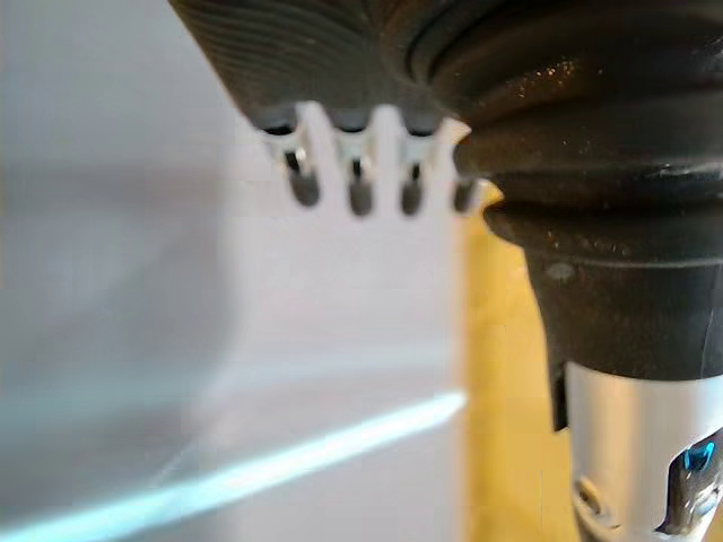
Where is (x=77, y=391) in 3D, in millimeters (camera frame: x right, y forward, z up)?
(-518, 600, -192)

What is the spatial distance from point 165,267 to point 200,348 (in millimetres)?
172

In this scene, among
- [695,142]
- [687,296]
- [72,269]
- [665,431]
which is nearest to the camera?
[695,142]

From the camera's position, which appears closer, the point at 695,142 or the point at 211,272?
the point at 695,142

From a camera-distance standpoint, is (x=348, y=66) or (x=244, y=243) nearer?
(x=348, y=66)

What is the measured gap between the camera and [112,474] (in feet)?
2.074

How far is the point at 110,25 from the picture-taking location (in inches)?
22.84

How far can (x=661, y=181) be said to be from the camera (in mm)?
113

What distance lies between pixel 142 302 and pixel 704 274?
748mm

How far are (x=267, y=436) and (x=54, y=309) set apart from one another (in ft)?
1.518

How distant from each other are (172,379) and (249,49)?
2.279 feet

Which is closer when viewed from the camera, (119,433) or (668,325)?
(668,325)

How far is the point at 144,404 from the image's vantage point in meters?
0.648

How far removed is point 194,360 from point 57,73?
539mm

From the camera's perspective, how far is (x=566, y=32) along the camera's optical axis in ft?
0.336

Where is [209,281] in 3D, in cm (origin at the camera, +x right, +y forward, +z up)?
(-32.7, 68.5, 0.0)

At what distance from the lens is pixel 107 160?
59.5cm

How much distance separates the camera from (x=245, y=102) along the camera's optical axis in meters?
0.159

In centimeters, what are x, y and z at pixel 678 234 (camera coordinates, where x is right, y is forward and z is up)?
(10.2, 11.6, 1.6)

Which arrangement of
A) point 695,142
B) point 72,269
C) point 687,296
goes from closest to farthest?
point 695,142 → point 687,296 → point 72,269

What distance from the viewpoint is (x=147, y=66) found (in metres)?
0.610

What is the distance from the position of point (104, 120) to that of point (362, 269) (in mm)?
563

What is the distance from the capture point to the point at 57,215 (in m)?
0.568
